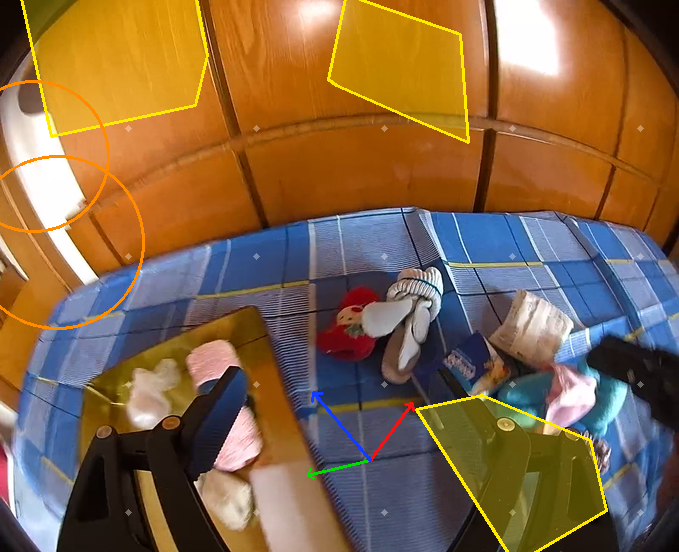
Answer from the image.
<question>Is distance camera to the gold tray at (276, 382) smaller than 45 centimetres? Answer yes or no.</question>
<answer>Yes.</answer>
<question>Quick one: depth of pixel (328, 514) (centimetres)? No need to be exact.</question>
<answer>Around 14 centimetres.</answer>
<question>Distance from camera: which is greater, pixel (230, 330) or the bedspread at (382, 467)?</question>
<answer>Pixel (230, 330) is farther.</answer>
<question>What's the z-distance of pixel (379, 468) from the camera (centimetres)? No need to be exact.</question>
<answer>Looks like 17 centimetres.</answer>
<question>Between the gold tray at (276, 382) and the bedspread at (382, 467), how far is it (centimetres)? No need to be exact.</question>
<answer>Roughly 12 centimetres.</answer>
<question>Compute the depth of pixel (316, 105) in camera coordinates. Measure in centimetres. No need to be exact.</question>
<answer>Close to 28 centimetres.</answer>
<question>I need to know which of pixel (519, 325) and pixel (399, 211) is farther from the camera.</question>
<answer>Pixel (399, 211) is the farther one.</answer>
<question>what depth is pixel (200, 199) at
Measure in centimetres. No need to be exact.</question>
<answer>About 37 centimetres.</answer>
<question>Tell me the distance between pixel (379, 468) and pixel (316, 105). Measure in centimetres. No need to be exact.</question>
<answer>About 41 centimetres.</answer>
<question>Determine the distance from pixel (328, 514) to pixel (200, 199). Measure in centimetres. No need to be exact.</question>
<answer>Best guess: 45 centimetres.</answer>
